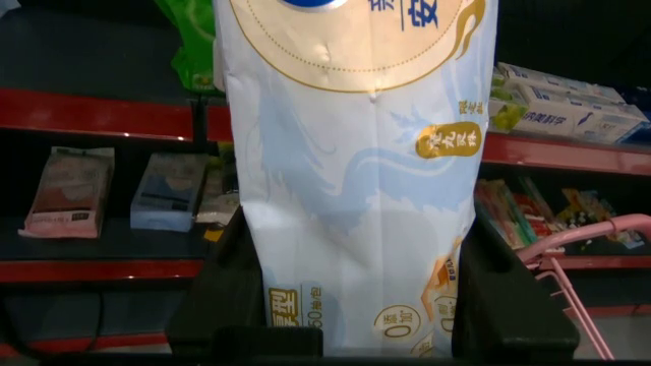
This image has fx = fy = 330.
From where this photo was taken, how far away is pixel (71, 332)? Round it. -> Roughly 89 centimetres
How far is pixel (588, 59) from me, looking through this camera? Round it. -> Roughly 77 centimetres
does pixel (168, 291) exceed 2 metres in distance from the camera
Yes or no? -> No
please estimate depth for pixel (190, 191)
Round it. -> Roughly 72 centimetres
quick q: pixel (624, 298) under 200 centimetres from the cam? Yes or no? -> Yes
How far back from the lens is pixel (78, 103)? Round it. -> Roughly 35 centimetres
